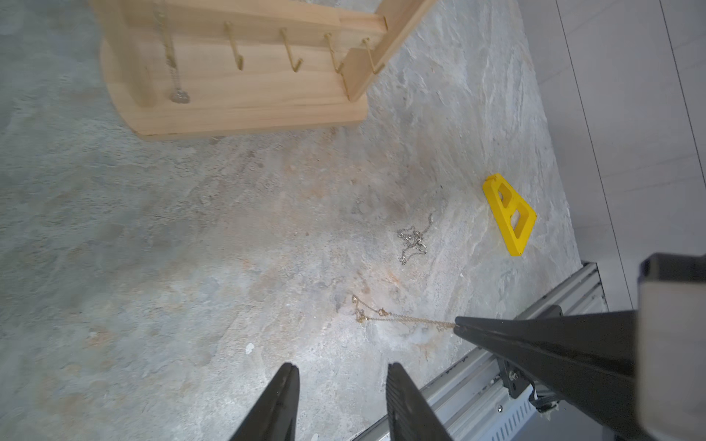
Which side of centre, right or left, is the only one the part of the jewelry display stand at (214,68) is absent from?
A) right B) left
A
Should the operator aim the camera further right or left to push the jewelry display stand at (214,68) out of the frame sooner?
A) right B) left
A
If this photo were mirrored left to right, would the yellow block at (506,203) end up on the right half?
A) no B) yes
A
